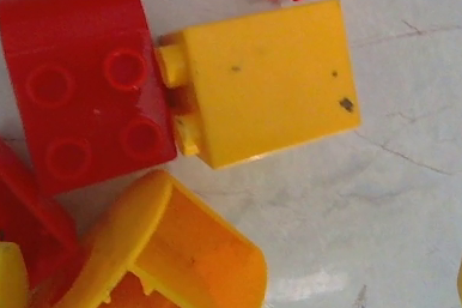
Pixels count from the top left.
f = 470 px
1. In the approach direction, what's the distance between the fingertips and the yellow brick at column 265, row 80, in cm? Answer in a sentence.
The yellow brick at column 265, row 80 lies ahead of the gripper tips, along the gripper axis, by 2.7 cm.
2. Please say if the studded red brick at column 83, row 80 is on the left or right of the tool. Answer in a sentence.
The lateral correction needed for the studded red brick at column 83, row 80 is to the left.
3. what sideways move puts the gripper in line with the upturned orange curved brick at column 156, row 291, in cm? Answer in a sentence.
The arm's lateral step to align the jaws with the upturned orange curved brick at column 156, row 291 is 1.8 cm left.
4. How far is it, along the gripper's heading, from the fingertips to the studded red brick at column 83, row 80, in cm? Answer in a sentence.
The approach-axis offset between the TCP and the studded red brick at column 83, row 80 is 2.4 cm.
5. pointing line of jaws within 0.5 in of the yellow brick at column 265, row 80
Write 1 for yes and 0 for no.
0
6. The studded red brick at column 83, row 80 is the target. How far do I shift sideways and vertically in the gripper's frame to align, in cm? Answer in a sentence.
The in-plane displacement from the gripper axis to the studded red brick at column 83, row 80 amounts to 3.4 cm left and 2.9 cm up.
